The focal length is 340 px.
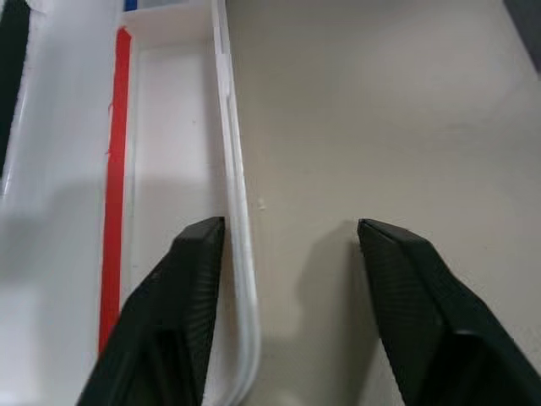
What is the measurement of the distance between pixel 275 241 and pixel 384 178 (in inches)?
1.66

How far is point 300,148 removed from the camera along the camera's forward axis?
115 millimetres

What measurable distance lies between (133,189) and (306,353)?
7.5cm

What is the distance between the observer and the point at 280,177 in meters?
0.111

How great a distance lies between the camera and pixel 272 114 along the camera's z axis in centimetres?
11.9

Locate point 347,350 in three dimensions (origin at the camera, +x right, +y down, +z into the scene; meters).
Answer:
(0.021, 0.040, 0.091)

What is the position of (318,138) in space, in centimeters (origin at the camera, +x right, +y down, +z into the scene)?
(1.7, -2.3, 11.6)

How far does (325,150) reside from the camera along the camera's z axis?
0.115 metres

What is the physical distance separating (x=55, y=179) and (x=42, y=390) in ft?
0.211

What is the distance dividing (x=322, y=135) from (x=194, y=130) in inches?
1.76

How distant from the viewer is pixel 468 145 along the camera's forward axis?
11.4 cm

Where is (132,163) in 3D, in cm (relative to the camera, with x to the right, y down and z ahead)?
(-4.8, -1.4, 11.4)

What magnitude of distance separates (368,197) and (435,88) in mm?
52

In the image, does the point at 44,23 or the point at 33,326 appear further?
the point at 44,23

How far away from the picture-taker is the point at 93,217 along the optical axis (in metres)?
0.106

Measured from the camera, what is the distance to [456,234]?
10.1 cm

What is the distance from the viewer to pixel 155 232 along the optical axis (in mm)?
110

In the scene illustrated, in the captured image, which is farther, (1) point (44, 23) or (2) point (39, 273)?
(1) point (44, 23)

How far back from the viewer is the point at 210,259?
0.083m

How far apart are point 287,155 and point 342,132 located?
21mm
